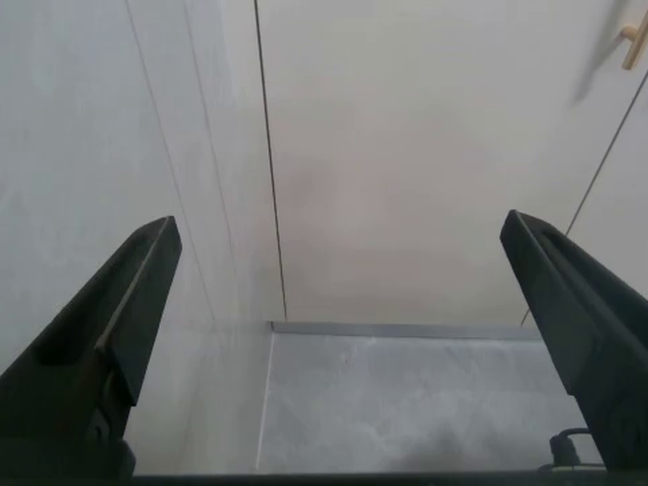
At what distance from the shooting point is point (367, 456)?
27.14 inches

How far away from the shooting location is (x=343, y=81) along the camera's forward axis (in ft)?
1.431

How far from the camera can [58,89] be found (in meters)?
0.196

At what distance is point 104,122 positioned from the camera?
23.1cm

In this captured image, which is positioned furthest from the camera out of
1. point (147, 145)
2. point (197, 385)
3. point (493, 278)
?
point (493, 278)

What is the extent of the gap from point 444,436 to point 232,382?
1.285 ft

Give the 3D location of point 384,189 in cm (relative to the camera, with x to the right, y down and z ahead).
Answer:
(7.3, -6.6, 54.7)

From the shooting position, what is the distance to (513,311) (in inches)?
28.21

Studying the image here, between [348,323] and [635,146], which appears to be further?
[348,323]

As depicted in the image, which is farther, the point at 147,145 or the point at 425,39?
the point at 425,39

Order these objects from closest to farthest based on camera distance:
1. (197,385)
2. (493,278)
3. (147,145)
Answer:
(147,145), (197,385), (493,278)

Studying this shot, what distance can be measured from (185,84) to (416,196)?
324 mm

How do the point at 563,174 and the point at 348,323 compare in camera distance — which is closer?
the point at 563,174

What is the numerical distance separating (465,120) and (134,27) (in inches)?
13.67

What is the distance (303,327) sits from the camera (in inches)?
32.70

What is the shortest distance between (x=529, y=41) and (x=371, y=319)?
0.470m

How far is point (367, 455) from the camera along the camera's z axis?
0.691 metres

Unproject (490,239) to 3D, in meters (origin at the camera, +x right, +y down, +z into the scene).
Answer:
(0.226, -0.004, 0.608)

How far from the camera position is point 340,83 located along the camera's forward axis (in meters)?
0.437

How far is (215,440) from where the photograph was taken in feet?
1.467

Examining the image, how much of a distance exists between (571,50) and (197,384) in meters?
0.471

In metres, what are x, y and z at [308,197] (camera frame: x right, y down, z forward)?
(-0.021, -0.056, 0.551)

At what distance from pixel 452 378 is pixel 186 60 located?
0.683 metres
